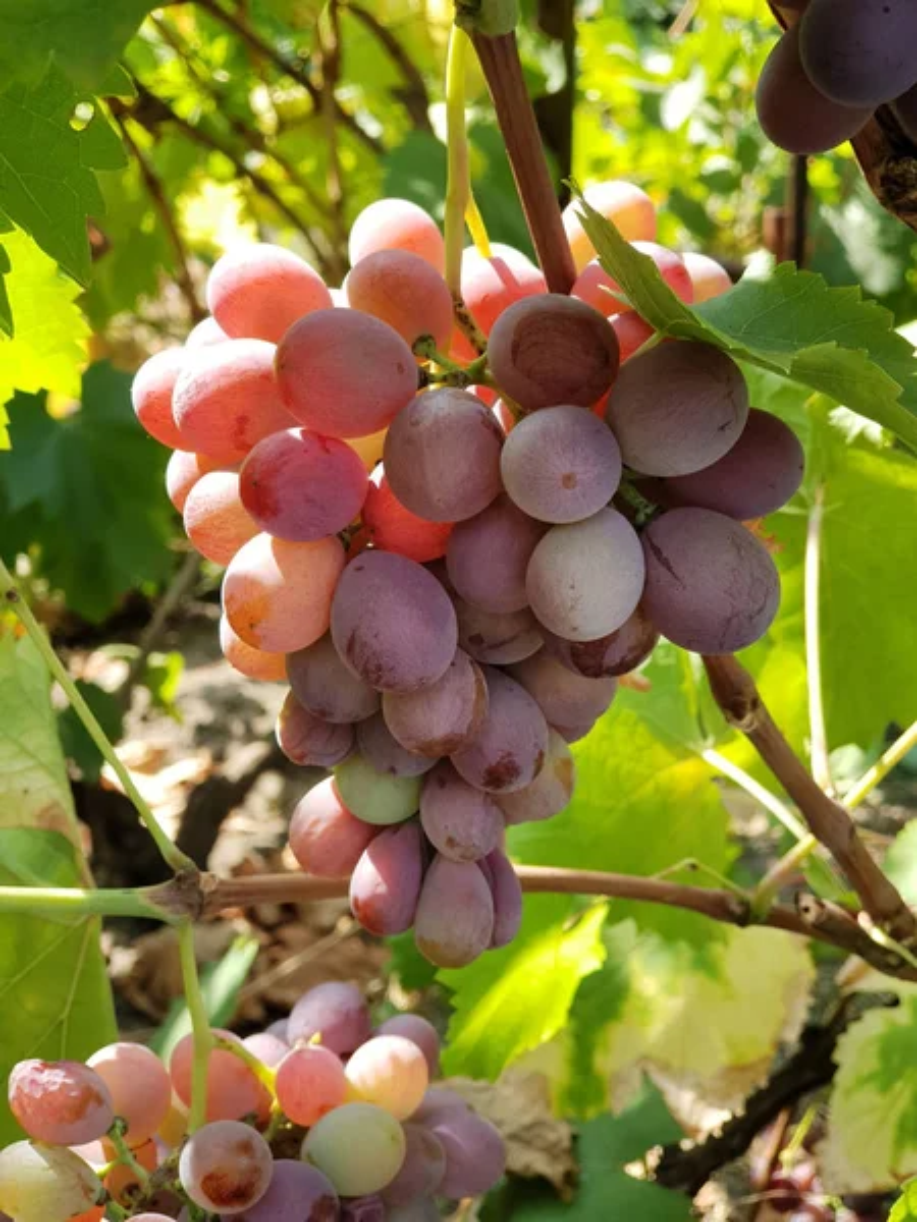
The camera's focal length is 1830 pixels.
### Which of the two, the spot at (384, 897) or the translucent grape located at (708, 581), is further from the camera?
The spot at (384, 897).

### Which of the two, the spot at (82, 35) or the spot at (457, 813), is further from the camera?
The spot at (457, 813).

### Distance of the pink grape located at (345, 373) from the lens? Roughly is fine.
~0.31 m.

